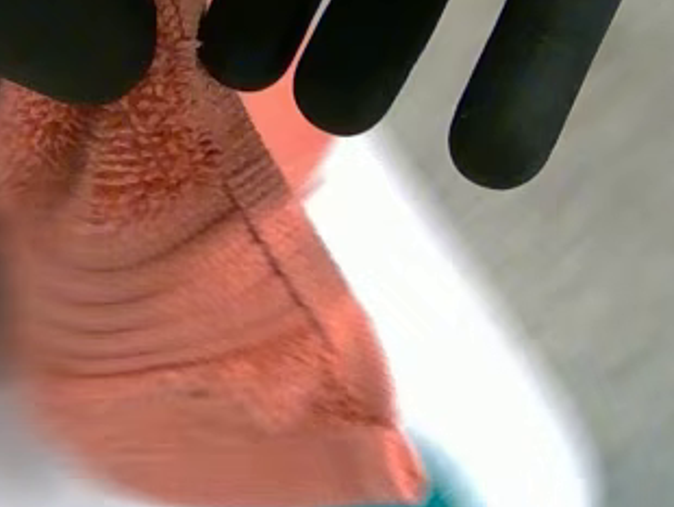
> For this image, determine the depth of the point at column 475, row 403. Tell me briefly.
54.3 cm or so.
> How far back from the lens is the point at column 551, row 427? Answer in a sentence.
The camera is 62.8 cm from the point at column 551, row 427.
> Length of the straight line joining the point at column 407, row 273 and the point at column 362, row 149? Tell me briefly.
About 9.1 cm.
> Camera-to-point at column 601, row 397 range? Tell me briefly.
The point at column 601, row 397 sits about 64.8 cm away.
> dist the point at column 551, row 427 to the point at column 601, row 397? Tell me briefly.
It's about 4.8 cm.
